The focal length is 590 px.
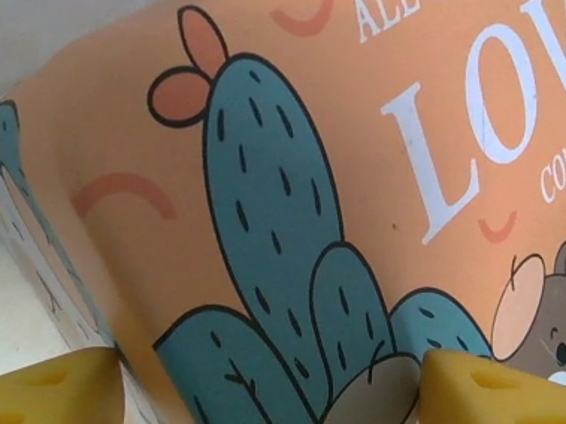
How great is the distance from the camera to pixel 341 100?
0.268 feet

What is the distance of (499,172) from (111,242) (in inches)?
2.80

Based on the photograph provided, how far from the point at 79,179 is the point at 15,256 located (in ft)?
0.22

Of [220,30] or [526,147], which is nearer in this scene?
[220,30]

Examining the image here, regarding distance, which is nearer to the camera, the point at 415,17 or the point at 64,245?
the point at 64,245

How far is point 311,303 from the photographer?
0.08 meters

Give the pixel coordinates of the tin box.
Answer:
(423, 102)

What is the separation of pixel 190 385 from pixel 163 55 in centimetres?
3.9

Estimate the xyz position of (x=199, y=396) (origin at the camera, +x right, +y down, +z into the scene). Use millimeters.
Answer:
(-10, 22, 71)

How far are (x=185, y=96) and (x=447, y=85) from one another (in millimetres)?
47

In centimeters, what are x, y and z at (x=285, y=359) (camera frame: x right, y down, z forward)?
(0.0, 1.9, 7.8)

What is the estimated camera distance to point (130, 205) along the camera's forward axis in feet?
0.21

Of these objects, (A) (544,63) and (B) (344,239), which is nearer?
(B) (344,239)

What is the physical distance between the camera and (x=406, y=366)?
0.09 metres

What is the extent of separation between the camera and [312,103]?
78 mm

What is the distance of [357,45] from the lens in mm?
83

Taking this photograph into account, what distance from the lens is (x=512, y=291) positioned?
0.11m

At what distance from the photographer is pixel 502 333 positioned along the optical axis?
110 millimetres
